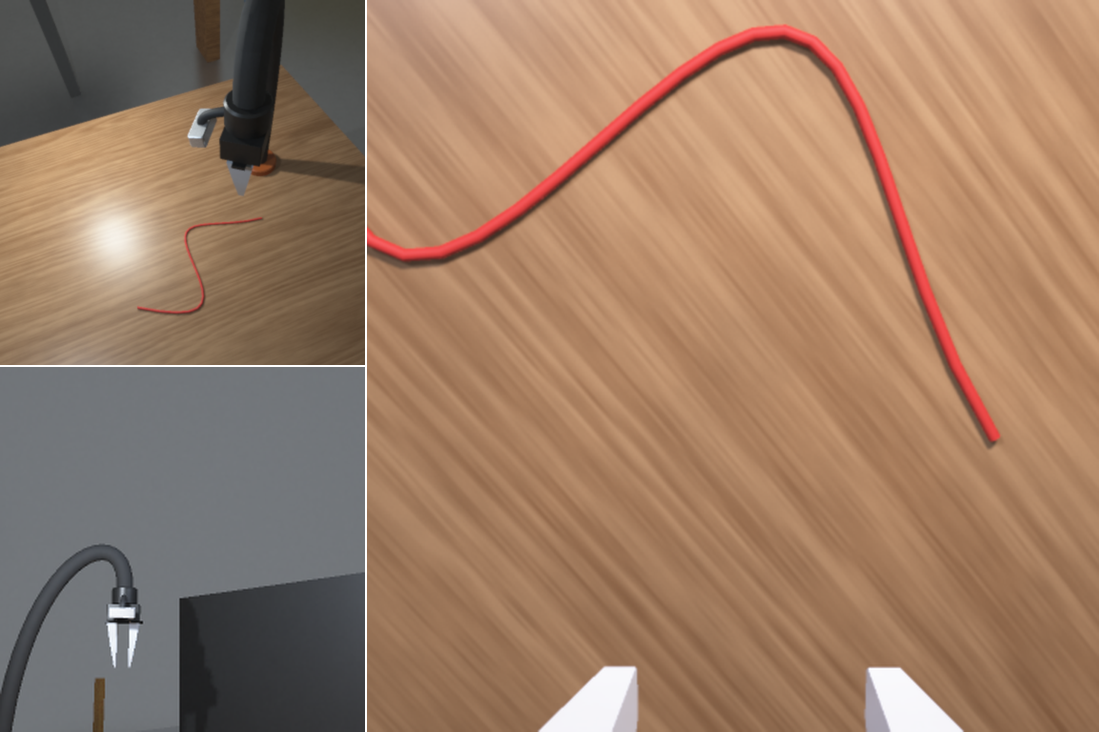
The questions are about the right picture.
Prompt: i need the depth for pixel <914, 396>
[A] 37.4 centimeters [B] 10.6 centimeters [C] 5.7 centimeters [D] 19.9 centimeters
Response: [A] 37.4 centimeters

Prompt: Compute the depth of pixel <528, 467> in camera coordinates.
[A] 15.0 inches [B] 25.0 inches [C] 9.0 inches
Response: [A] 15.0 inches

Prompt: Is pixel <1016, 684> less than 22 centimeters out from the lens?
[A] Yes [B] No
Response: [B] No

